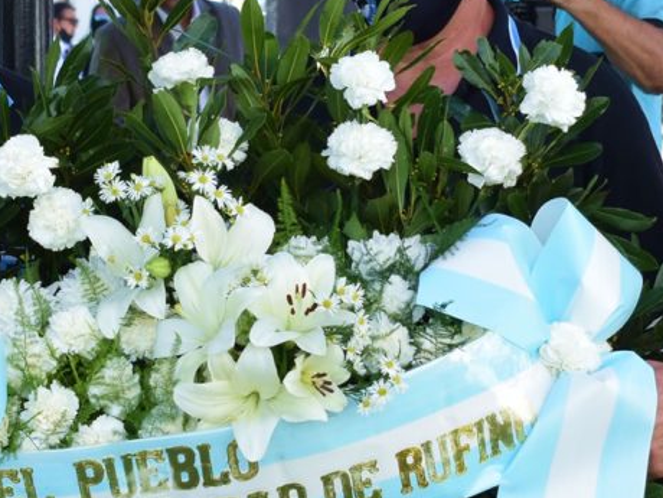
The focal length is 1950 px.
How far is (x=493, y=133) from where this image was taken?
2.17 metres

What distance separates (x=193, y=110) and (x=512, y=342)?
43cm

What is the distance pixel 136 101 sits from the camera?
2437 mm

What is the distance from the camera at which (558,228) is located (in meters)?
2.16

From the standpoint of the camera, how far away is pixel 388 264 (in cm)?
213

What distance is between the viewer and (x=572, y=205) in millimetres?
2236

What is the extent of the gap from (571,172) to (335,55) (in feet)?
1.03

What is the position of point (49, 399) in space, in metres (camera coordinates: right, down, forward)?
(-0.30, 0.16, 2.05)

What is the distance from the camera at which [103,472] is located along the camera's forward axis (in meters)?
2.07

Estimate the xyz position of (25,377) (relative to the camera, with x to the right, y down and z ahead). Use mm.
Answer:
(-332, 139, 2098)

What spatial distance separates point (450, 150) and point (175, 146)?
0.31m

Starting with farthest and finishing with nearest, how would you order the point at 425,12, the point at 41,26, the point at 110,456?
the point at 41,26
the point at 425,12
the point at 110,456

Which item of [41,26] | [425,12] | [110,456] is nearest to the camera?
[110,456]

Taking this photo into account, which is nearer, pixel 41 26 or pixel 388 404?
pixel 388 404

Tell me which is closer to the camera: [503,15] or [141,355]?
[141,355]

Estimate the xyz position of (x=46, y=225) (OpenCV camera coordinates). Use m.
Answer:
(-0.31, -0.03, 2.11)

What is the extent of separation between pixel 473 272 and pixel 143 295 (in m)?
0.35

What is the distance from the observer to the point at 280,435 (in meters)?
2.07

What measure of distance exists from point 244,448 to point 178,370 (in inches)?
4.5

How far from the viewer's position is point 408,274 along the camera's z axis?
214 centimetres

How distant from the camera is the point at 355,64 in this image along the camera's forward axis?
2142 mm

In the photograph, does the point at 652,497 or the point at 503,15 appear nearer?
the point at 652,497

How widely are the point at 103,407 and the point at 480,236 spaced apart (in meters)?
0.45
